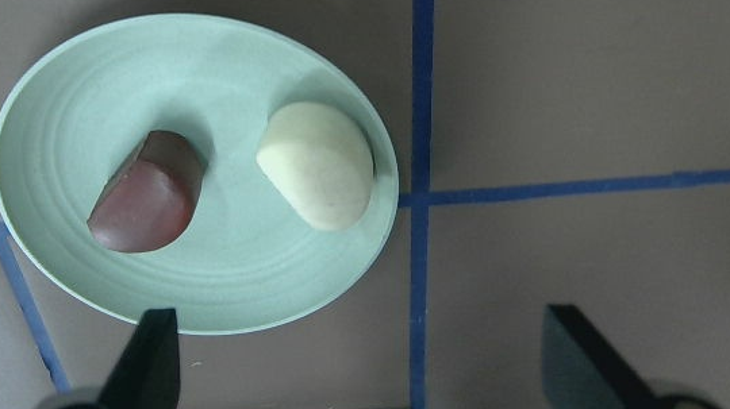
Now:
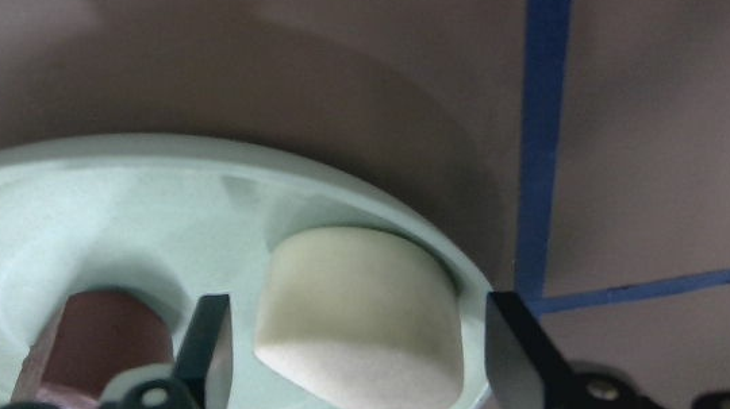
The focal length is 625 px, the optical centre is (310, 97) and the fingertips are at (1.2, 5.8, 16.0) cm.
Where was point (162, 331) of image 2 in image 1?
[198, 165]
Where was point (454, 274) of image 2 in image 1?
[374, 146]
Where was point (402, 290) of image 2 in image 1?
[341, 130]
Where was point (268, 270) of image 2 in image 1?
[267, 126]
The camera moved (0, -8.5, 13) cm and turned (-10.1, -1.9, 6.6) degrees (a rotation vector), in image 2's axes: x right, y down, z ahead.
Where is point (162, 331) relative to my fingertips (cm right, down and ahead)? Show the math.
Same point in image 1: (198, 165)
Lens distortion: small
Without the rotation = (198, 165) rotated by (10.1, 1.9, -6.6) degrees = (222, 66)
Parallax in y = 66 − 331 = -265 px
Pixels from centre = 66 − 97 = -31 px
Depth = (focal length × move down − pixels from centre × move ahead) ÷ parallax = (625 × (-8.5) − (-31) × 13) ÷ (-265) = (-5312.5 − (-403)) ÷ (-265) = -4909.5 ÷ (-265) = 18.5 cm
Right of the camera = (x − centre x) × depth ÷ focal length = (162 − 310) × 18.5 ÷ 625 = -4.4 cm
Down from the camera = (y − centre y) × depth ÷ focal length = (331 − 97) × 18.5 ÷ 625 = 6.9 cm
Offset = (right, down, depth) − fingertips = (-4.4, 6.9, 18.5) − (1.2, 5.8, 16.0) = (-5.6, 1.1, 2.5) cm
Is that point where the fingertips would close? no
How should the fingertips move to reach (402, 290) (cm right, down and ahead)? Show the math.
Same point in image 1: (341, 130)
Lens distortion: small
Without the rotation = (341, 130) rotated by (10.1, 1.9, -6.6) degrees = (359, 15)
Parallax in y = 15 − 290 = -275 px
Pixels from centre = 15 − 97 = -82 px
Depth = (focal length × move down − pixels from centre × move ahead) ÷ parallax = (625 × (-8.5) − (-82) × 13) ÷ (-275) = (-5312.5 − (-1066)) ÷ (-275) = -4246.5 ÷ (-275) = 15.4 cm
Right of the camera = (x − centre x) × depth ÷ focal length = (402 − 310) × 15.4 ÷ 625 = 2.3 cm
Down from the camera = (y − centre y) × depth ÷ focal length = (290 − 97) × 15.4 ÷ 625 = 4.8 cm
Offset = (right, down, depth) − fingertips = (2.3, 4.8, 15.4) − (1.2, 5.8, 16.0) = (1.1, -1.0, -0.6) cm
Is that point where the fingertips would close? maybe
